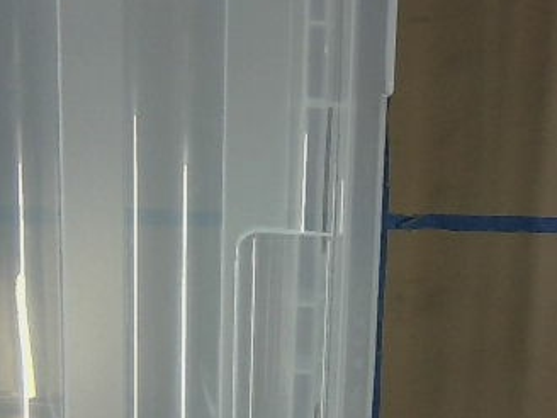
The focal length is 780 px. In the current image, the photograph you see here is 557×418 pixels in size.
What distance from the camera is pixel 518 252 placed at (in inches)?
18.70

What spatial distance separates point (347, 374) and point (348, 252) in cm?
5.2

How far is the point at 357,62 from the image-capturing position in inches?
11.39

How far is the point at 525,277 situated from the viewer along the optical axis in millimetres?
477

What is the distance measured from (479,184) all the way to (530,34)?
0.093 m

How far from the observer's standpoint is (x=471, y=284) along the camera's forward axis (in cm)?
48.0

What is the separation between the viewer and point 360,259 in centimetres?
31.3

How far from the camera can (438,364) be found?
48.9 centimetres

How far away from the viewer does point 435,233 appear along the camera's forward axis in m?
0.476

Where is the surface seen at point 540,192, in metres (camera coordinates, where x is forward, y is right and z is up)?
(0.469, 0.160, 0.010)

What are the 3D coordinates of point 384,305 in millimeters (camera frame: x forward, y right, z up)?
(486, 66, -60)

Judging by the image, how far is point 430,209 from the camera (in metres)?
0.474

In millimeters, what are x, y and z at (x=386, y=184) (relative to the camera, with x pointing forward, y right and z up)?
(473, 65, 15)

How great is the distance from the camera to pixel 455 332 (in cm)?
48.5
